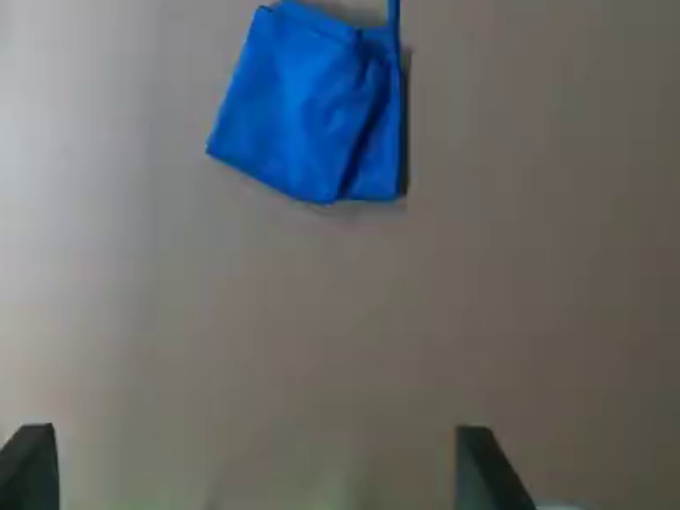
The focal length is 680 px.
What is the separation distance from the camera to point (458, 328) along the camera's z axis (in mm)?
629

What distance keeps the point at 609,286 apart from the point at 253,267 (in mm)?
319

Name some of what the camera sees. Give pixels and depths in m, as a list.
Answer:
- blue cloth [315,105]: 0.538 m

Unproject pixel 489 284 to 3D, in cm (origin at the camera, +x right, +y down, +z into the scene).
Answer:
(13.3, 2.5, 61.6)

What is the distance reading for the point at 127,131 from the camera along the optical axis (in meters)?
0.565

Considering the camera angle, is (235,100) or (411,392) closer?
(235,100)

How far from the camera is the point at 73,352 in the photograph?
62.9cm

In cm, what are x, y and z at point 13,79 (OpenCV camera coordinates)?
(-28.0, -15.0, 54.8)

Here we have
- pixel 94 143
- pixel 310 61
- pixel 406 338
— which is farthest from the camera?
pixel 406 338

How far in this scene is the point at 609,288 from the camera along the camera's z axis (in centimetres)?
61.9

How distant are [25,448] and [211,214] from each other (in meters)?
0.470

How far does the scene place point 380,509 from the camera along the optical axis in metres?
0.687

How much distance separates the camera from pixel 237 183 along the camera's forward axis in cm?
58.2

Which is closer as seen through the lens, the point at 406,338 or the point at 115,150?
the point at 115,150

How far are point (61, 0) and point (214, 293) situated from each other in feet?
0.933

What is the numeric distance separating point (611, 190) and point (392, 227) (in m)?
0.191

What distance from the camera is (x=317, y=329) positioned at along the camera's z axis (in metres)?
0.627

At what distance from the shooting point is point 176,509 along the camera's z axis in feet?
2.243
